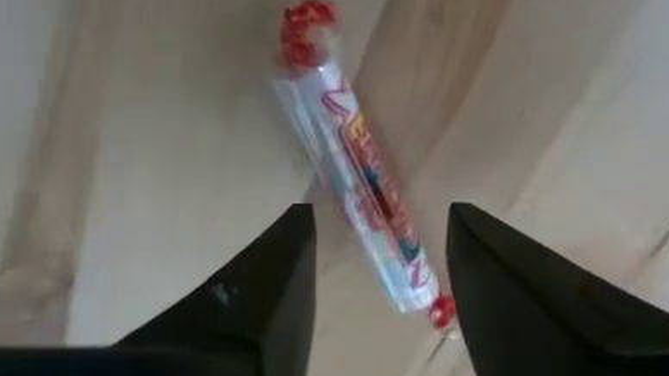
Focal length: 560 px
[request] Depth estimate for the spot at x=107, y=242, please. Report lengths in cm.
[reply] around 13.0 centimetres
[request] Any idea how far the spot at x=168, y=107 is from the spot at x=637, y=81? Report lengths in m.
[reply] around 0.091 metres
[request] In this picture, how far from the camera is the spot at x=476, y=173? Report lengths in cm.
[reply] around 11.8 centimetres
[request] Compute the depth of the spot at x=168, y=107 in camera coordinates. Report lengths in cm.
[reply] around 11.0 centimetres
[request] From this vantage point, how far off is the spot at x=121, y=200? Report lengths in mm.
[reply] around 123 millimetres
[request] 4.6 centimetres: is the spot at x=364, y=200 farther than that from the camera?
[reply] yes
